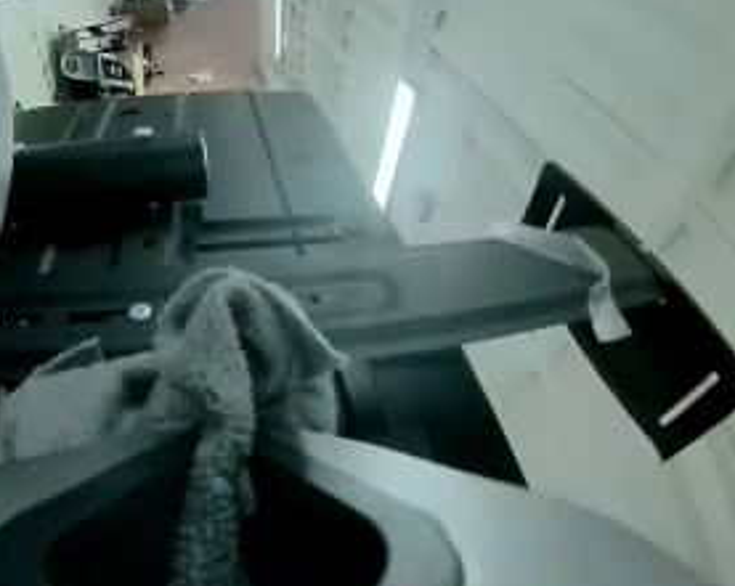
Estimate how far the spot at pixel x=128, y=237 lies from the spot at pixel x=49, y=75 in the physical scene. Answer in inches. Return JSON.
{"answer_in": 159.6}

Estimate how far the spot at pixel x=375, y=144 lies from the spot at pixel x=598, y=224 in the physical scene. Answer in inches. Return JSON.
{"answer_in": 122.7}

Estimate how far the spot at pixel x=372, y=205 lies from the spot at pixel x=333, y=144 in the physical scene. Answer in inches. Return JSON.
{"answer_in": 5.9}

Determine the additional camera distance of the spot at pixel x=375, y=144 over the spot at pixel x=372, y=205. Answer in inches. Return JSON.
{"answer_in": 108.4}

Is the spot at pixel x=128, y=237 nearer to the camera than the spot at pixel x=598, y=224, or the other way round? Return JSON.
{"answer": "spot at pixel x=128, y=237"}

delta depth the spot at pixel x=333, y=144 vs the spot at pixel x=348, y=282 (inches)? Return JSON.
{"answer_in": 13.3}

Distance of the spot at pixel x=49, y=75 from the lens (inches)? Return JSON.
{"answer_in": 100.0}

